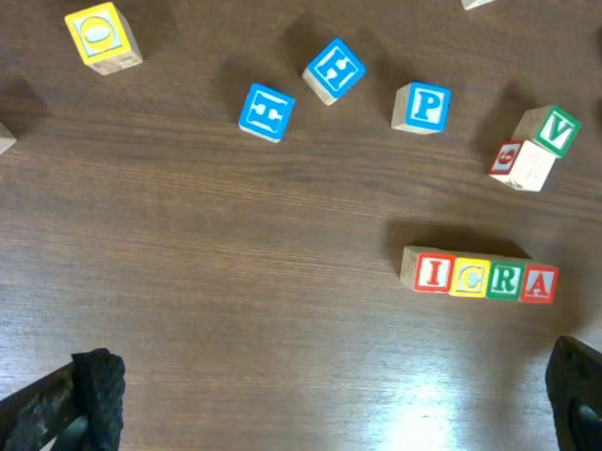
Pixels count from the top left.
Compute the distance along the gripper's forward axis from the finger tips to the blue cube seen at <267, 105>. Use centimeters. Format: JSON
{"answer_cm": 20.8}
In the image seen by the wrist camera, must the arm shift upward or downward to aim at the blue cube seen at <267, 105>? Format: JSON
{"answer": "up"}
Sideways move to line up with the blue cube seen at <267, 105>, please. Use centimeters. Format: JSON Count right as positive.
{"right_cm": -3.6}
